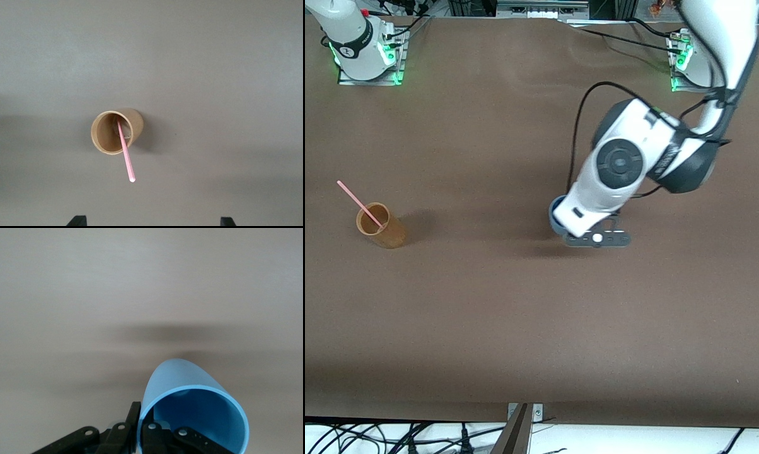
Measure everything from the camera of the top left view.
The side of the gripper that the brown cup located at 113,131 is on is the left.
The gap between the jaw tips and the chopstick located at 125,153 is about 250 mm.
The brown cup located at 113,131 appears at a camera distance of 520 mm.
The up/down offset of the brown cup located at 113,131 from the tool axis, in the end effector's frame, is 38 mm up.
